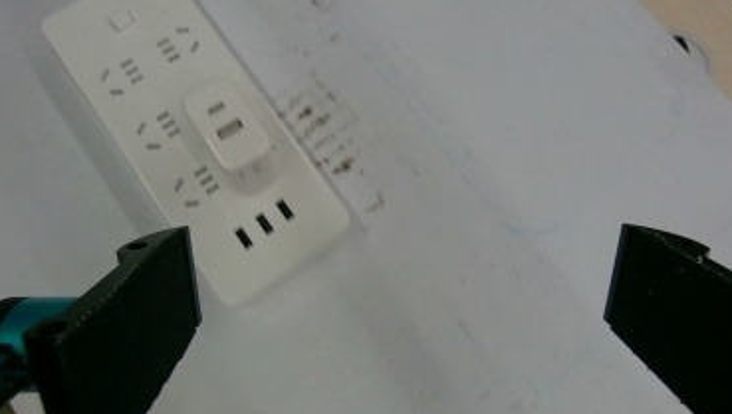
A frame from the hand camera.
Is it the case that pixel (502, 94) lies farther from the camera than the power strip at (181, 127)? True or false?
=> true
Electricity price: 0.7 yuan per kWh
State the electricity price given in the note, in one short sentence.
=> The electricity price is 0.7 yuan per kWh.
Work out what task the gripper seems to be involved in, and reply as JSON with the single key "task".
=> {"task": "plugging in or unplugging a charger"}
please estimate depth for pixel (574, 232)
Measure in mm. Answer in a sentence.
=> The depth of pixel (574, 232) is 290 mm.
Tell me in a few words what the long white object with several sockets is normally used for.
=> Powering several electrical devices
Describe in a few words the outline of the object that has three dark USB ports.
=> Long rectangle with rounded corners
